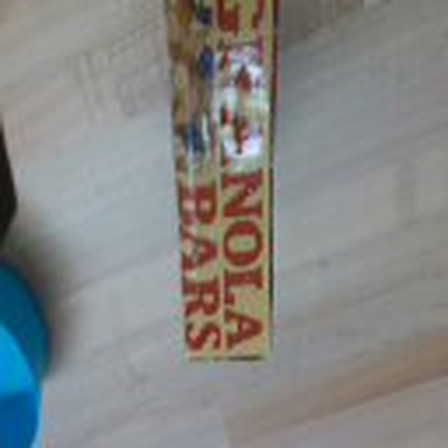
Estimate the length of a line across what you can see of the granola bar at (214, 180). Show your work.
Physical size: about 3.0 cm
Edges: (176, 180), (271, 180)
Size in the image = 271 - 176 = 95 px
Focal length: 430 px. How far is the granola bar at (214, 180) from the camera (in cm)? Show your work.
Depth = focal length * physical size / size in the image = 430 * 3.0 / 95 = 13.6 cm
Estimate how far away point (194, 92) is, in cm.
13.0
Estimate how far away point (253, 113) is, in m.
0.132
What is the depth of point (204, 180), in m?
0.138
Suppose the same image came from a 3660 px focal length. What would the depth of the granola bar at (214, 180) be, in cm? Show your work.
Depth = focal length * physical size / size in the image = 3660 * 3.0 / 95 = 115.6 cm
